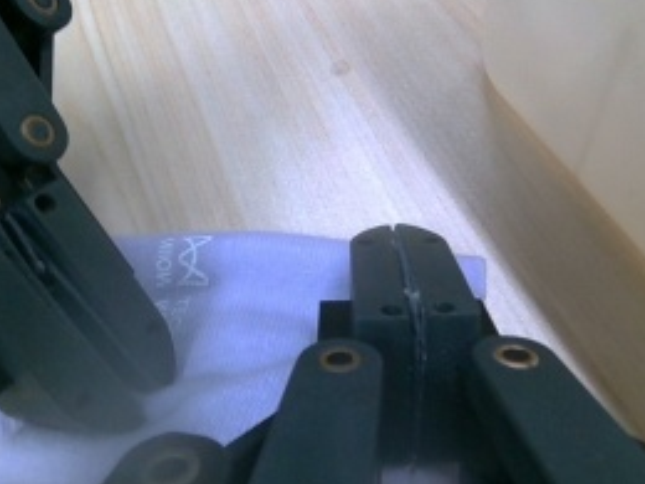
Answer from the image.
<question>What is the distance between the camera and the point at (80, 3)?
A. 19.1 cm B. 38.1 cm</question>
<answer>A.</answer>
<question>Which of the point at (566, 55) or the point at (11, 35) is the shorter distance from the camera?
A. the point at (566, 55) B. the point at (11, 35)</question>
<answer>B.</answer>
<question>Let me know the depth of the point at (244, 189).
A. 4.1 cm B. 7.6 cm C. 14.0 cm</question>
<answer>C.</answer>
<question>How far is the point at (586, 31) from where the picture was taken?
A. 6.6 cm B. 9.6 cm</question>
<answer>B.</answer>
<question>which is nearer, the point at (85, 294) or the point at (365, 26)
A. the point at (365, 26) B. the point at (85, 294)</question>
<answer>B.</answer>
